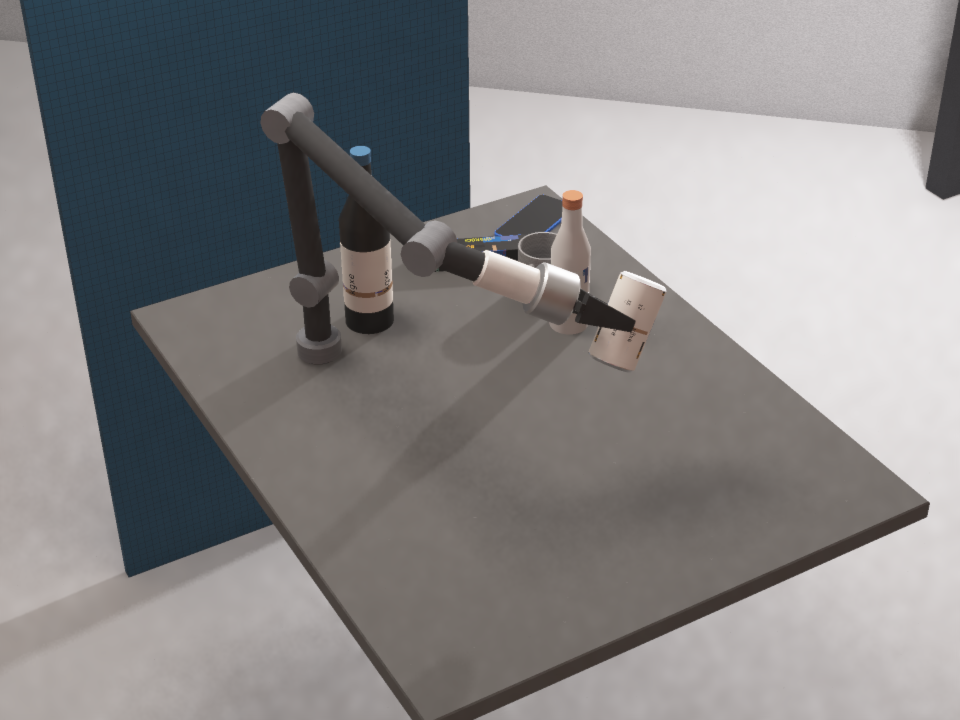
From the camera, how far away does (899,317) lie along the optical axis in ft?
13.113

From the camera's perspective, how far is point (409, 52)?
2.968 meters

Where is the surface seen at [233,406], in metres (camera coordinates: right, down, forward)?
(-0.360, 0.068, 2.393)

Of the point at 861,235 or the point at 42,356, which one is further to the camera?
the point at 861,235

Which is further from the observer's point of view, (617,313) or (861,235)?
(861,235)

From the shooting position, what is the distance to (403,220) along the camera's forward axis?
2.102 m

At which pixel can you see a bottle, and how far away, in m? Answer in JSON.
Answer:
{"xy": [365, 263], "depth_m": 2.460}

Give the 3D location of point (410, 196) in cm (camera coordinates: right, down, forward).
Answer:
(-13.3, -31.3, 314.2)

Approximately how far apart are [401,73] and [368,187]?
88.8cm

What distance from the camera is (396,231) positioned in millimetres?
2106

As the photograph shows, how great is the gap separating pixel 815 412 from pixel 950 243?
206.7 centimetres

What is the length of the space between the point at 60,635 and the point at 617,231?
1.868m

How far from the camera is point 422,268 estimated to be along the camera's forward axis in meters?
2.078

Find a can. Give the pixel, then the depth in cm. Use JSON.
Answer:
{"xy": [636, 306], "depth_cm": 214.1}

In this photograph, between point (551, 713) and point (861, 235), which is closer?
point (551, 713)

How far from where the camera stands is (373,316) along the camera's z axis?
2.519m

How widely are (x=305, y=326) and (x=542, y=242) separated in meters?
0.420

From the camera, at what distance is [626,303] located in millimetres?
2144

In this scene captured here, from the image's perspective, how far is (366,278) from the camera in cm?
247.6
